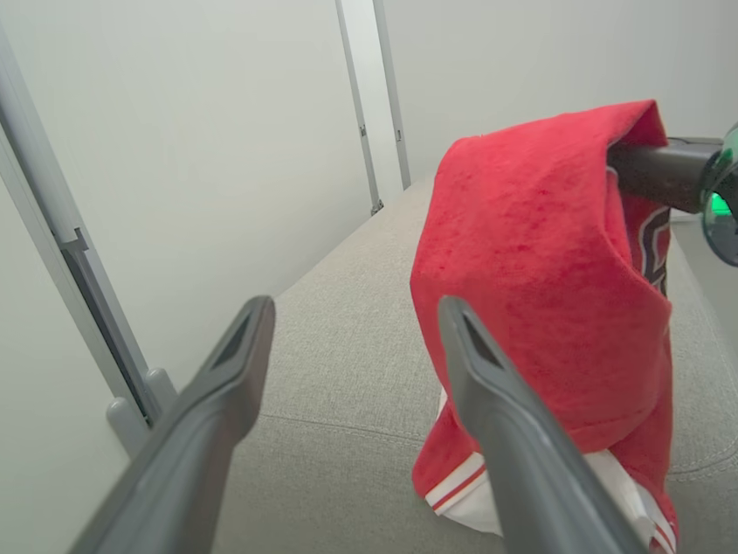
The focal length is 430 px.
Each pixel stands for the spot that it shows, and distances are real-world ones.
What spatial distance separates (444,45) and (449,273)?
47.61 inches

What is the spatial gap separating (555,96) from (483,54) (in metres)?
0.227

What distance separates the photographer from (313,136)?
119.7 centimetres

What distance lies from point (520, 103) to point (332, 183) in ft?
1.914

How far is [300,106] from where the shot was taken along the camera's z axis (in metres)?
1.139

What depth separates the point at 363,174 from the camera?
1502 millimetres

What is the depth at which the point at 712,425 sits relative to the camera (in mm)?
285

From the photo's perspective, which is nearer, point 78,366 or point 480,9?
point 78,366

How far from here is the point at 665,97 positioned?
41.27 inches

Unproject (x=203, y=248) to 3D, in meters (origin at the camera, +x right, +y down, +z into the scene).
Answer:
(-0.321, -0.056, 0.829)

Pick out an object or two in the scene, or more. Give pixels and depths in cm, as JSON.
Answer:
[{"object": "jersey", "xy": [544, 274], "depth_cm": 15.8}]

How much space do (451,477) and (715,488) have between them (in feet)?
0.550

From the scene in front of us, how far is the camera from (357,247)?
2.296 feet

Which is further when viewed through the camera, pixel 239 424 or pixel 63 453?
pixel 63 453

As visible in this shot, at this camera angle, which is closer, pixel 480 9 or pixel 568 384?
pixel 568 384

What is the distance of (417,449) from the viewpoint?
0.337m

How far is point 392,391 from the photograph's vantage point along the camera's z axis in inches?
14.74

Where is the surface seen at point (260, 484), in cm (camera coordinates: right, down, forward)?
(-10.5, 20.1, 40.9)
